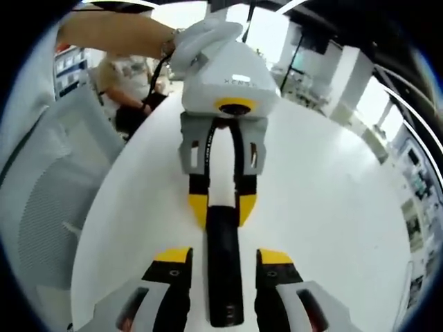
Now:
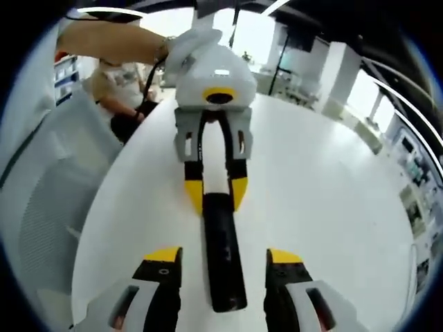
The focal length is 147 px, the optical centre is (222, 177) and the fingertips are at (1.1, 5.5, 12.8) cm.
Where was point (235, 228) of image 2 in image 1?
[239, 243]
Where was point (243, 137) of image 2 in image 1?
[256, 150]
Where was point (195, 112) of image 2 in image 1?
[204, 118]
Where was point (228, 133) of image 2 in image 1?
[240, 143]
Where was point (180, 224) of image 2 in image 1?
[182, 232]
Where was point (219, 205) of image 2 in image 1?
[224, 218]
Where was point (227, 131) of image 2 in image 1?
[238, 142]
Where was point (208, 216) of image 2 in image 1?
[211, 230]
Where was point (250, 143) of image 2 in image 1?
[263, 157]
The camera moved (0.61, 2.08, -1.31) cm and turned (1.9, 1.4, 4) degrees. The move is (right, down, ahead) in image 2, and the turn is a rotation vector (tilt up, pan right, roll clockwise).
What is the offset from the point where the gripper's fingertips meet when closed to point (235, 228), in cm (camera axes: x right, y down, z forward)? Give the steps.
Match in image 1: (239, 243)
Lens distortion: too large to triangulate
Depth by eye ≈ 17.8 cm
Right of the camera ≈ 1.7 cm
Down from the camera ≈ 6.5 cm
From the fingertips = (right, down, depth) - fingertips = (1.7, 6.5, 17.8) - (1.1, 5.5, 12.8) = (0.6, 1.0, 5.0) cm
Between the fingers? no
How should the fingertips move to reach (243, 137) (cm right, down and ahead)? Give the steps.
Match in image 1: (256, 150)
Lens distortion: small
Corrected for the turn = (256, 150) rotated by (-1.9, -1.4, -4) degrees = (250, 153)
Shift in y = 153 - 137 = 16 px
Pixels from centre = 153 - 177 = -24 px
Depth = (focal length * move down - pixels from centre * move ahead) / shift = (147 * 2.08 - (-24) * (-1.31)) / 16 = (305.76 - 31.44) / 16 = 274.32 / 16 = 17.1 cm
Right of the camera ≈ 2.6 cm
Down from the camera ≈ -4.8 cm
From the fingertips = (right, down, depth) - fingertips = (2.6, -4.8, 17.1) - (1.1, 5.5, 12.8) = (1.5, -10.3, 4.3) cm
Between the fingers? no
